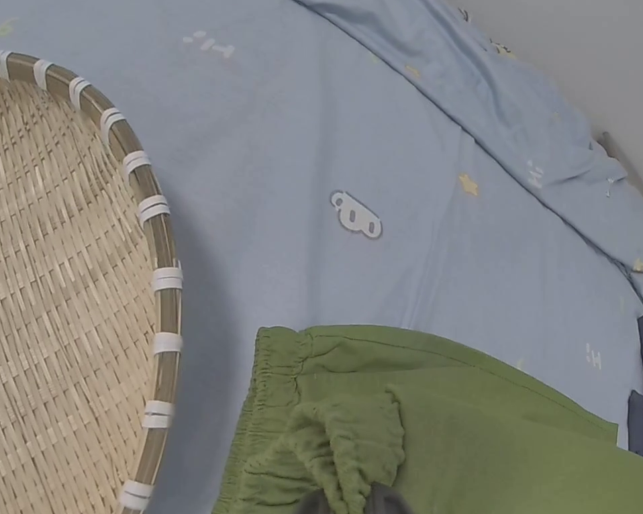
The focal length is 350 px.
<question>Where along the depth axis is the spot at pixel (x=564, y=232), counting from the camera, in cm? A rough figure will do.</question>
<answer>50</answer>
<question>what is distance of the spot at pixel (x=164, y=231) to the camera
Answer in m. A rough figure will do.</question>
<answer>0.14</answer>
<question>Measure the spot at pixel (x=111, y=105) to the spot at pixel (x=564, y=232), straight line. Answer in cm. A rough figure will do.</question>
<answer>61</answer>
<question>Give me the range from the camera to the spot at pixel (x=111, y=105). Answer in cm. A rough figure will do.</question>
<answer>15</answer>
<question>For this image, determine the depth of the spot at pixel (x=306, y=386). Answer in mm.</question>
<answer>199</answer>
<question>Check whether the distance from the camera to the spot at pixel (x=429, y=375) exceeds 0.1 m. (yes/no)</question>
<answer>yes</answer>
